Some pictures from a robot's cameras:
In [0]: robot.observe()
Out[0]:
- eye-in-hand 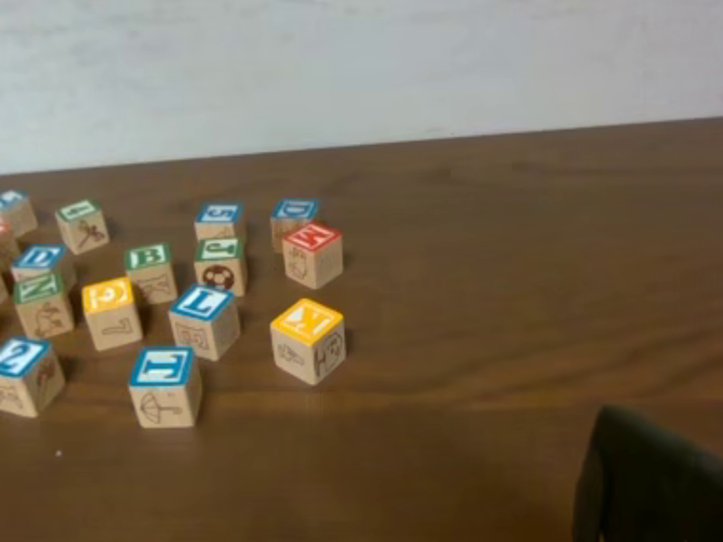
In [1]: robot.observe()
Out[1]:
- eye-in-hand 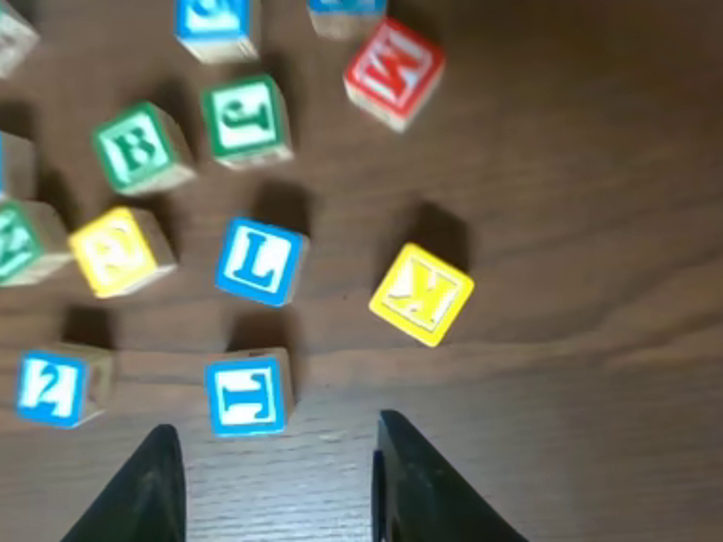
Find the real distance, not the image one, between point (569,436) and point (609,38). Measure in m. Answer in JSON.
{"answer_m": 0.17}
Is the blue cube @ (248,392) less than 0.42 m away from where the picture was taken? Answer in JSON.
{"answer": true}
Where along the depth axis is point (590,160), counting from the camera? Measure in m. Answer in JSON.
{"answer_m": 0.27}
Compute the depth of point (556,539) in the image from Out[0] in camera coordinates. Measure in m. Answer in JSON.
{"answer_m": 0.27}
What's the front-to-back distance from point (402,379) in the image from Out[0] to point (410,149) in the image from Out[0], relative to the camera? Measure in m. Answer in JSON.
{"answer_m": 0.26}
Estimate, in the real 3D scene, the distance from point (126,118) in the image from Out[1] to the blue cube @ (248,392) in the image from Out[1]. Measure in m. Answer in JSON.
{"answer_m": 0.13}
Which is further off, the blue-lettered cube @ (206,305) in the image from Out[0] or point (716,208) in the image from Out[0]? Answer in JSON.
{"answer": "point (716,208) in the image from Out[0]"}
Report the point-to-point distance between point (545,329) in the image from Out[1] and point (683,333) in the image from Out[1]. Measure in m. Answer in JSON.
{"answer_m": 0.05}
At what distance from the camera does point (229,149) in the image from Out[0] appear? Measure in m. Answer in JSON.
{"answer_m": 0.61}
